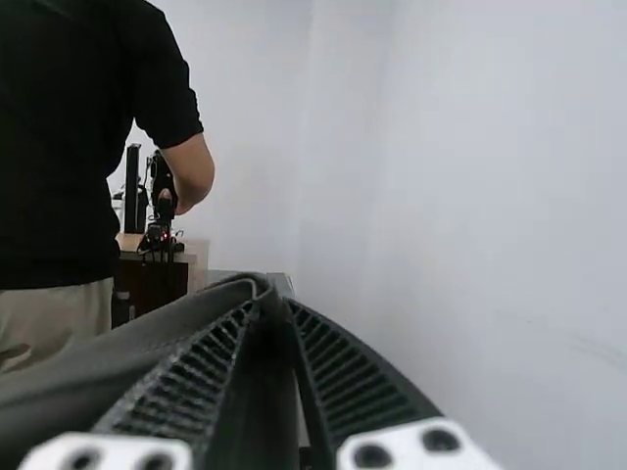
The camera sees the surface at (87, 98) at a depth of 57.4 centimetres.
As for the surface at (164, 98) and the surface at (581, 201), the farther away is the surface at (164, 98).
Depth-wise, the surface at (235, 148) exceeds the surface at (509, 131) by 70.1 centimetres.
